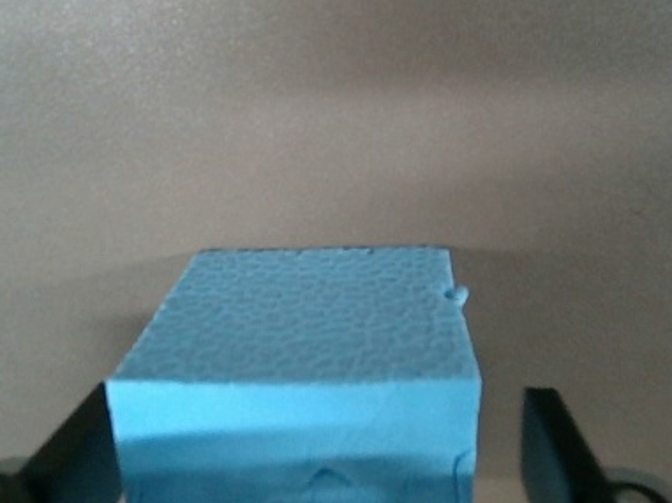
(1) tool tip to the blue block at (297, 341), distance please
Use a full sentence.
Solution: The blue block at (297, 341) is located 61 millimeters from the end effector's fingertips.
